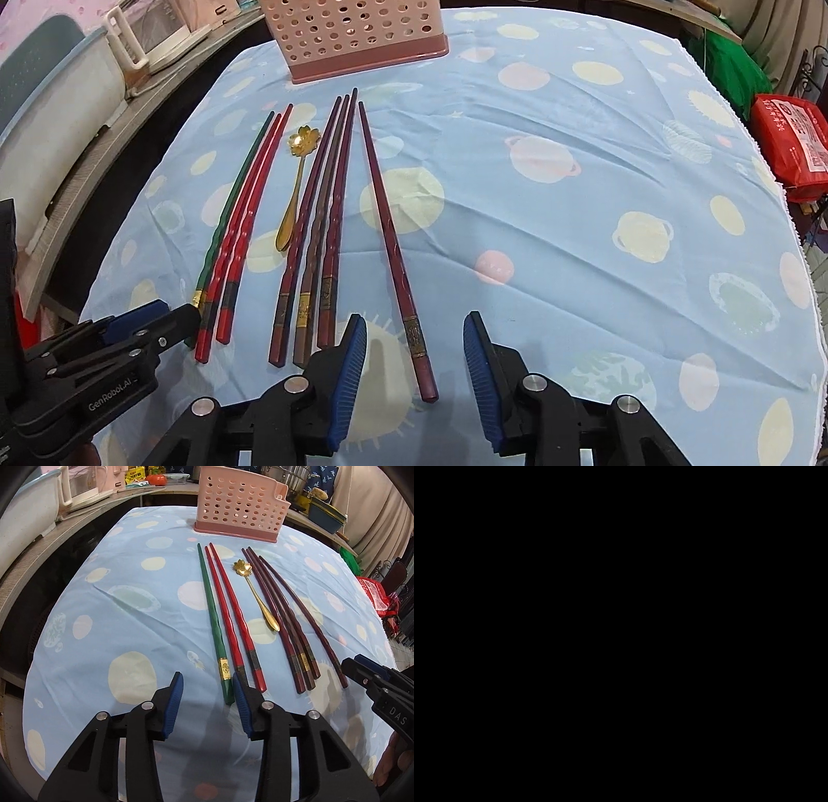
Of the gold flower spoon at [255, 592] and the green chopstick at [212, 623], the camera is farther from the gold flower spoon.
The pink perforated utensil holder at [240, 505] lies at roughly twenty-two centimetres from the camera.
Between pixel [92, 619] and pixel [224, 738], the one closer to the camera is pixel [224, 738].
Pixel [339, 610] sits twenty centimetres from the camera.
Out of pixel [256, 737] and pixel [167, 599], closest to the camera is pixel [256, 737].
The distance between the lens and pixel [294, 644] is sixteen centimetres.
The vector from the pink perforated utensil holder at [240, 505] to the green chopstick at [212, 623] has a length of twenty-four centimetres.
